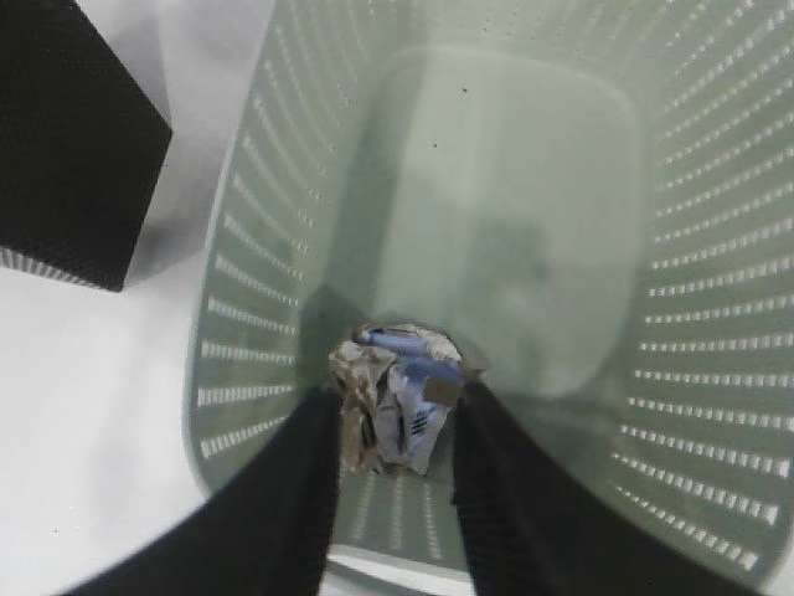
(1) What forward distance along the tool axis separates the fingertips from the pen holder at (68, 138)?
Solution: 8.3 cm
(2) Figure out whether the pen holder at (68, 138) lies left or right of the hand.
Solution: left
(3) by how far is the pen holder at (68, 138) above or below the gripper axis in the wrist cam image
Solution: 3.5 cm up
